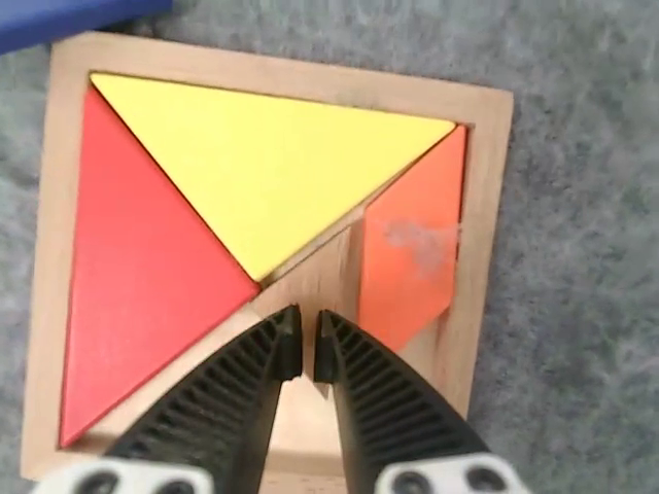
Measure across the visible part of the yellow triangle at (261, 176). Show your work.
Actual size ≈ 4.8 cm
Edge pixels: (248, 274), (272, 97)
Apparent size = √((272 − 248)² + (274 − 97)²) = 179 px
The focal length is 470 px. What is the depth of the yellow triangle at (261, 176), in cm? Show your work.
Depth = focal length × actual size / apparent size = 470 × 4.8 / 179 = 12.6 cm
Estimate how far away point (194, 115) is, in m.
0.124
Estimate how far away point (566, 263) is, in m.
0.139
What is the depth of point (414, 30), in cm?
13.1
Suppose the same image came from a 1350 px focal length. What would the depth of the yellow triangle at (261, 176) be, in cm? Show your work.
Depth = focal length × actual size / apparent size = 1350 × 4.8 / 179 = 36.2 cm
